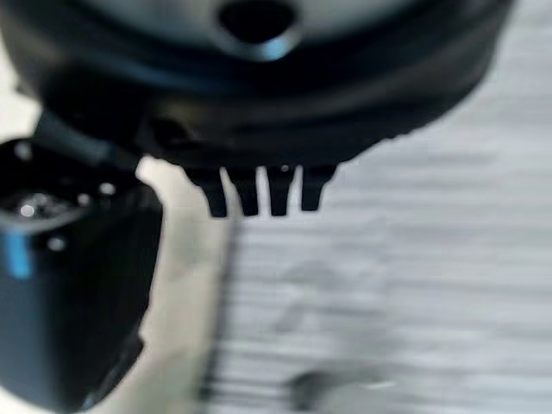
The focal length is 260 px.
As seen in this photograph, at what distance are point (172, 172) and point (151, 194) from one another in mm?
226

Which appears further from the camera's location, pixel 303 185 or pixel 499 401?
pixel 499 401

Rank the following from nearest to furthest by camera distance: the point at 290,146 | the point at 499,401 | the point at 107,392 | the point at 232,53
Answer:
the point at 232,53, the point at 290,146, the point at 107,392, the point at 499,401

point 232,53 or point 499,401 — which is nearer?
point 232,53

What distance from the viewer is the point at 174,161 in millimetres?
70

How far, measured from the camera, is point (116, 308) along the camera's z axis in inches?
2.83

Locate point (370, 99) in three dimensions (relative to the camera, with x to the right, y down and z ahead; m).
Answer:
(0.019, -0.023, 0.051)

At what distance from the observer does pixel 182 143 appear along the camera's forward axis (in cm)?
6.3

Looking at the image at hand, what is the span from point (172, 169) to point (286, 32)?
26.3 cm

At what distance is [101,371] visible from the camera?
3.08 inches

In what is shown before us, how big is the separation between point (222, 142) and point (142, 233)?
3.3 cm

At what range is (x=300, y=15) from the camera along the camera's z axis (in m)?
0.041

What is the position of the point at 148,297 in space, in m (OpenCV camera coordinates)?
(-0.041, 0.027, 0.085)

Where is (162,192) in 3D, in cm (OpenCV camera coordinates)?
(-11.5, -2.4, 26.6)

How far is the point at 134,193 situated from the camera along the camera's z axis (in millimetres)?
63

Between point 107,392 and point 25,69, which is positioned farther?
point 107,392

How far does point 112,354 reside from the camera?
7.9 centimetres

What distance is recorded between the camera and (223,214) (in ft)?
0.431

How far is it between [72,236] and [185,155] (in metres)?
0.031

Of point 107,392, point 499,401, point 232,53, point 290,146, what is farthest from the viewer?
point 499,401

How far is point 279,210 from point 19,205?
0.101 m

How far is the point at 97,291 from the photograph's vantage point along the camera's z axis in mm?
64
